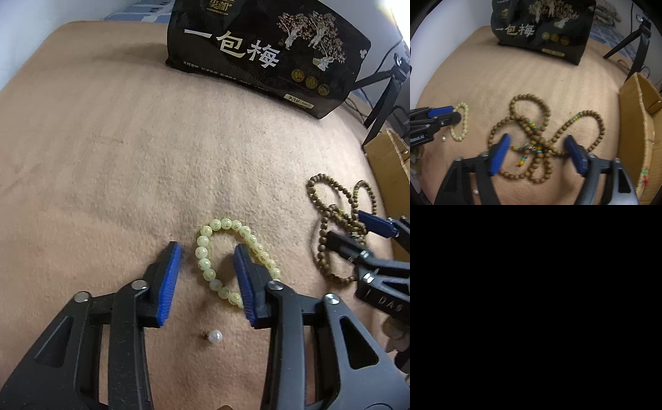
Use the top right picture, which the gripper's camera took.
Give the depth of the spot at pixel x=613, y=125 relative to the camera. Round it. roughly 12 cm
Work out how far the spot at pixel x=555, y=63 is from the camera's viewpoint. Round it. roughly 17 cm
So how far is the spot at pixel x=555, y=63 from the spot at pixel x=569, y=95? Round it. roughly 7 cm
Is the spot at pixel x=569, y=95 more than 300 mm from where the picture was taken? no
